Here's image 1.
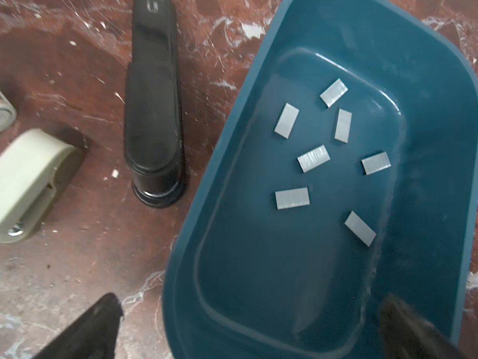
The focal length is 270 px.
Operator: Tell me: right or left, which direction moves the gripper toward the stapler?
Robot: Left.
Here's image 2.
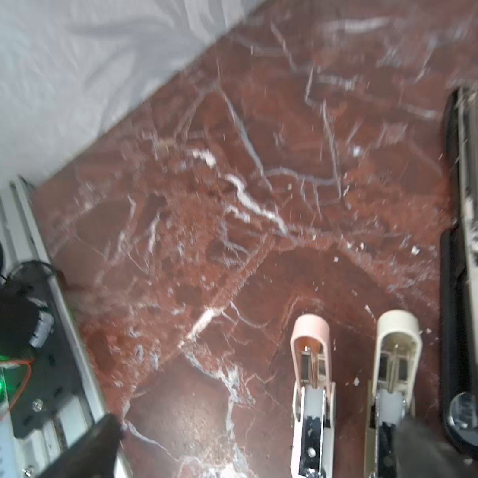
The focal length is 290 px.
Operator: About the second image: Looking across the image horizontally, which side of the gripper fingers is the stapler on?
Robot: Right.
